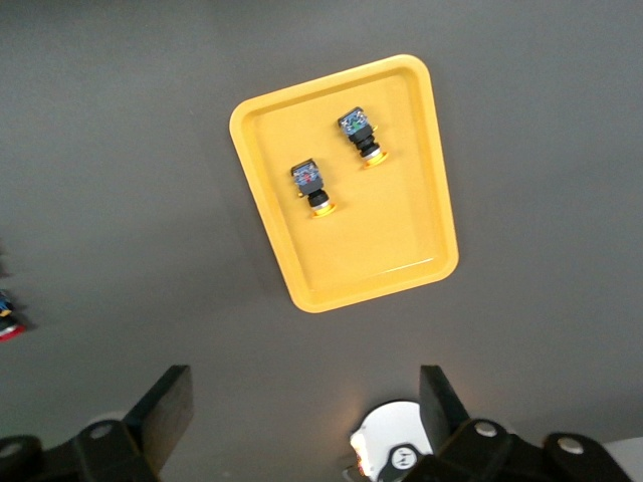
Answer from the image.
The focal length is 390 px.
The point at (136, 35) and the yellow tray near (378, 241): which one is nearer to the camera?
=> the point at (136, 35)
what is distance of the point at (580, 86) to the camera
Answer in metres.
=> 0.532 metres
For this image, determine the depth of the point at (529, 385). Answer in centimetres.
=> 74.0 centimetres
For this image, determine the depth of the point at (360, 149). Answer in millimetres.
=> 519 millimetres
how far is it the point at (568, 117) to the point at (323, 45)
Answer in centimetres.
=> 36.0 centimetres
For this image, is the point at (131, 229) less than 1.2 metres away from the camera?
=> yes
